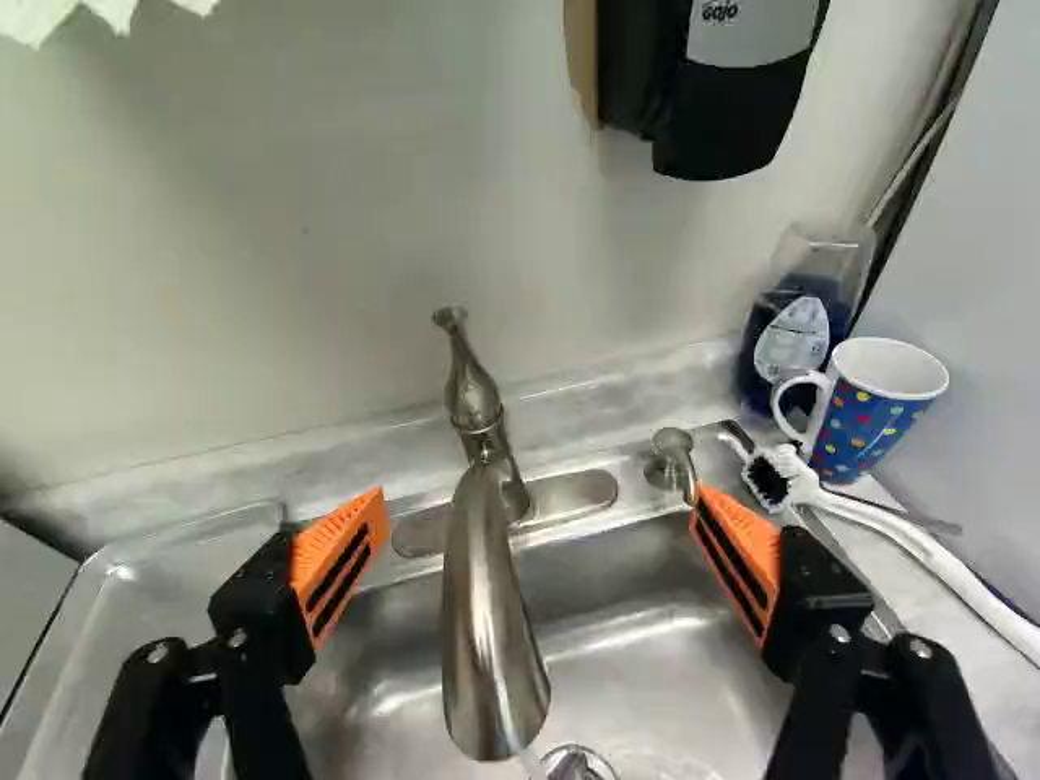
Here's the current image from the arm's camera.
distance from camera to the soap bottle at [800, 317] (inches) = 15
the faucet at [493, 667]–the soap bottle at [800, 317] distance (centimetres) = 40
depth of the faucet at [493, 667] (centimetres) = 17
